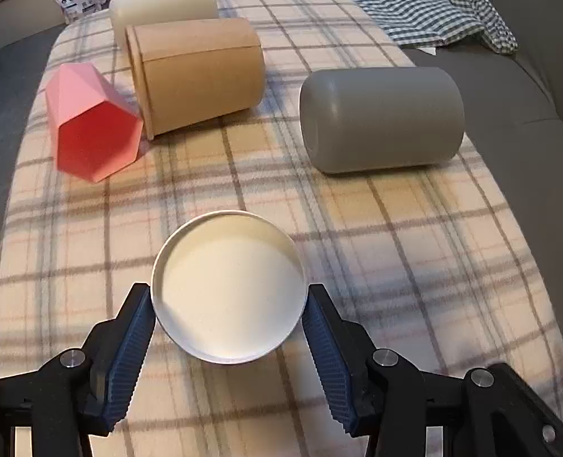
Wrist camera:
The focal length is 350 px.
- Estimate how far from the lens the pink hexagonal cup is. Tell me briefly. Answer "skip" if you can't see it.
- 19.1 cm or so.
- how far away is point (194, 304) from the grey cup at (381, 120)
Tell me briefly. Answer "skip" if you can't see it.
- 15.2 cm
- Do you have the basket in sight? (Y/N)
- N
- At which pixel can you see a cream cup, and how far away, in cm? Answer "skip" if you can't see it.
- (165, 2), 25.8 cm
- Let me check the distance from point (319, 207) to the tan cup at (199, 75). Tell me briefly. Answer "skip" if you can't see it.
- About 11.8 cm, straight-line.
